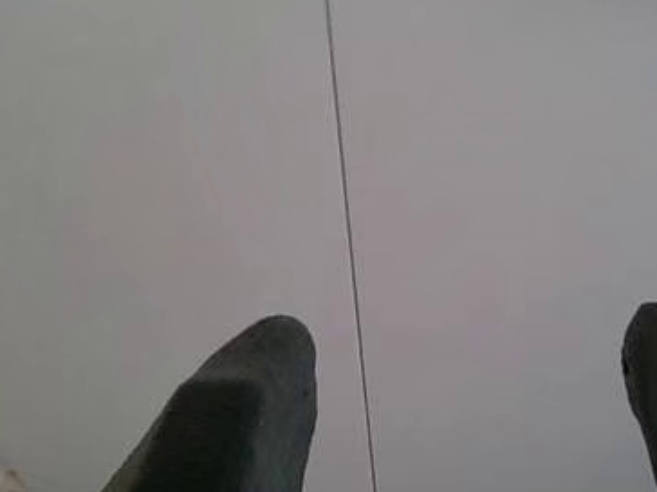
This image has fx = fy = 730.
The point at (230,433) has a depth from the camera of 6.8 cm.
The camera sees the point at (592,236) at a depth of 36.7 cm.
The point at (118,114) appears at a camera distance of 39.9 cm.
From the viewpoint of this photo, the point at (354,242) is 42.1 cm away.
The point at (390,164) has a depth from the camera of 37.5 cm.
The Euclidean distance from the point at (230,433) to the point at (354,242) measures 35.4 cm.
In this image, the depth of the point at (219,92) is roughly 37.2 cm.
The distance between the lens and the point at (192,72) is 36.7 cm.
